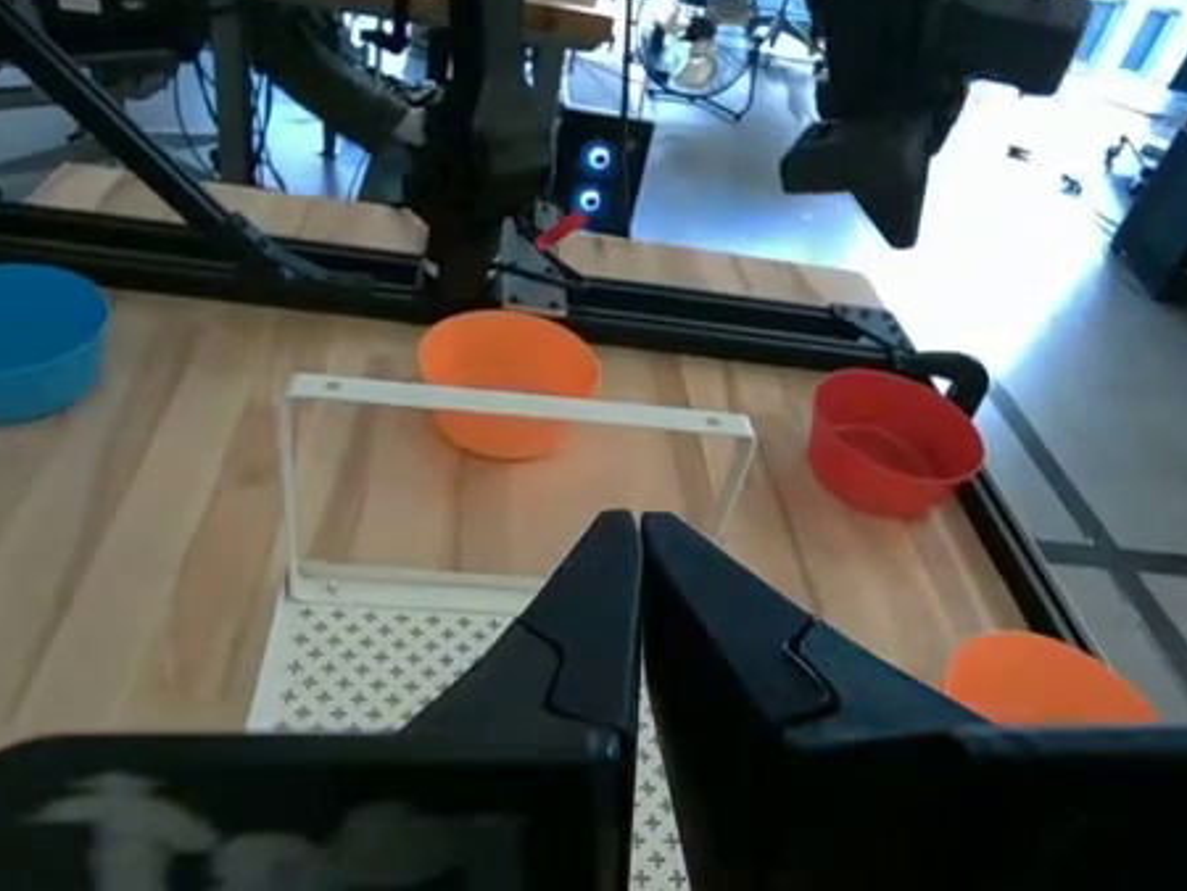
Q: In normalised coordinates running from -1 at the left edge to +1 at the right edge, is the red bowl at <892, 438>'s horizontal coordinate negative or positive?
A: Positive
Q: To hide the red bowl at <892, 438>, which half of the photo should you cover, the left or right?
A: Right
